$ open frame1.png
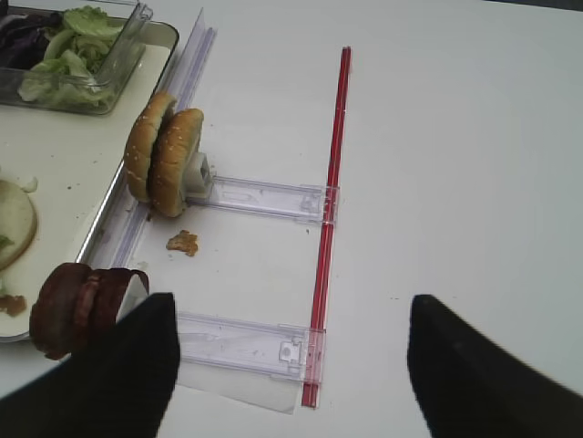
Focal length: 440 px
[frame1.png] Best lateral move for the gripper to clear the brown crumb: right.
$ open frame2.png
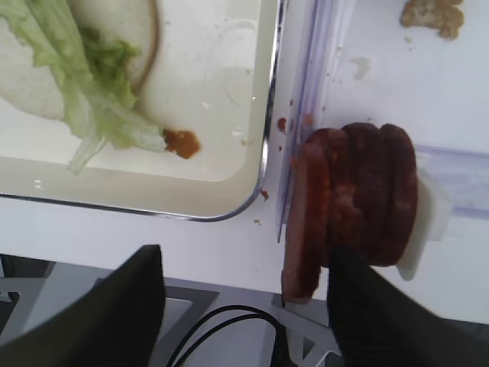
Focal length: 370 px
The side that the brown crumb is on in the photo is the right.
